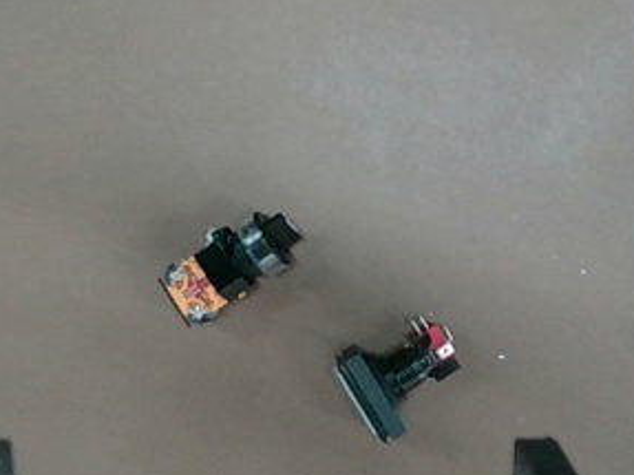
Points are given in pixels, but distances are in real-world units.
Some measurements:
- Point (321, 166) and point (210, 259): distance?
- Point (321, 166) and point (210, 259) are 8.2 cm apart.
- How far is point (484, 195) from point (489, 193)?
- The 3D distance between point (484, 195) and point (489, 193) comes to 0.3 cm.
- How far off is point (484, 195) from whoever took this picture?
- The distance from the camera to point (484, 195) comes out to 48.3 cm.
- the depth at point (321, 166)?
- Along the camera's viewing axis, point (321, 166) is 49.0 cm out.
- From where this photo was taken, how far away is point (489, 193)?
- The camera is separated from point (489, 193) by 48.3 cm.
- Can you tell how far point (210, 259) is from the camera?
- Relative to the camera, point (210, 259) sits at a depth of 47.1 cm.
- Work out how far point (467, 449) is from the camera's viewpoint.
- The depth at point (467, 449) is 49.5 cm.
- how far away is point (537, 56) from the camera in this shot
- Point (537, 56) has a depth from the camera of 47.5 cm.
